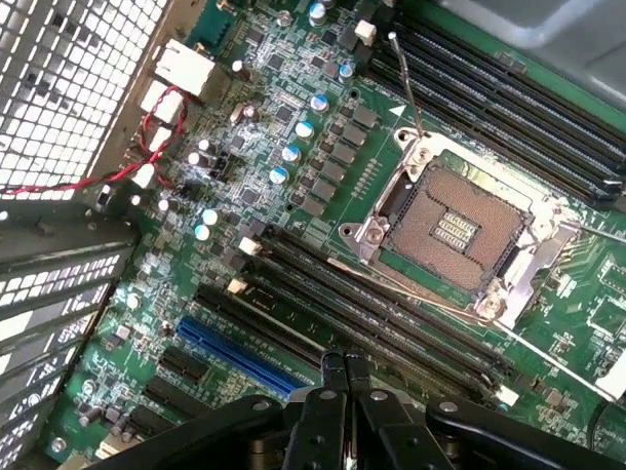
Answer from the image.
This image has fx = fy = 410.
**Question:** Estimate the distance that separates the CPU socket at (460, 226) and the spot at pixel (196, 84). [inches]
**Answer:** Somewhere around 5.7 in.

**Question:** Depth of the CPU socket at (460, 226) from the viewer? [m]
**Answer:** Estimated at 0.206 m.

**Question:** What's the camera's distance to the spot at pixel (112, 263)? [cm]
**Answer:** The spot at pixel (112, 263) sits about 20.4 cm away.

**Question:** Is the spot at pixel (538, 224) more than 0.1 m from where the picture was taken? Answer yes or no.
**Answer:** yes

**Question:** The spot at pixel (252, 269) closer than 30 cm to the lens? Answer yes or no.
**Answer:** yes

